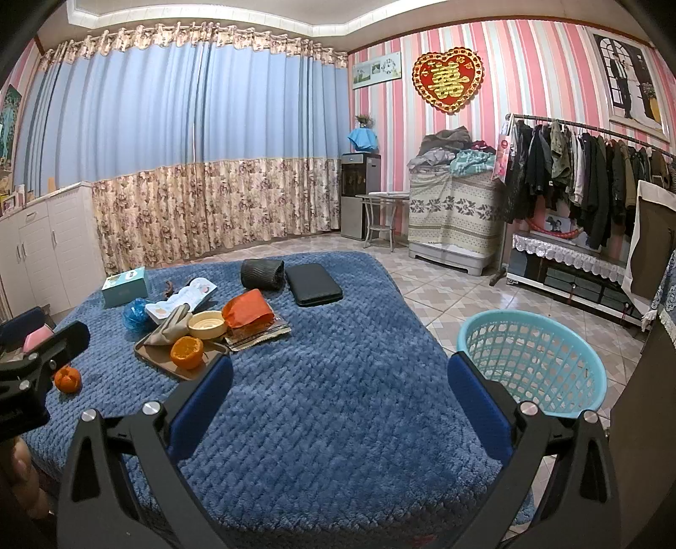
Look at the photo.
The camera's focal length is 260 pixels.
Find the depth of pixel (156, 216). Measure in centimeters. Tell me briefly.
The distance from the camera to pixel (156, 216) is 194.2 cm.
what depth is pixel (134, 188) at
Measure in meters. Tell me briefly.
Seen from the camera, pixel (134, 188) lies at a depth of 1.712 m.
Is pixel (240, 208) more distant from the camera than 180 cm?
Yes.
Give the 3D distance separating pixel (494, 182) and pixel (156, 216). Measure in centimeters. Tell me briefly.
From pixel (494, 182) to pixel (156, 216) it is 289.8 cm.
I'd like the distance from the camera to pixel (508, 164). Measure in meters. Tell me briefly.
Pixel (508, 164) sits 1.449 m from the camera.
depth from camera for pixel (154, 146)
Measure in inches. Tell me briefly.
The depth of pixel (154, 146) is 67.1 in.
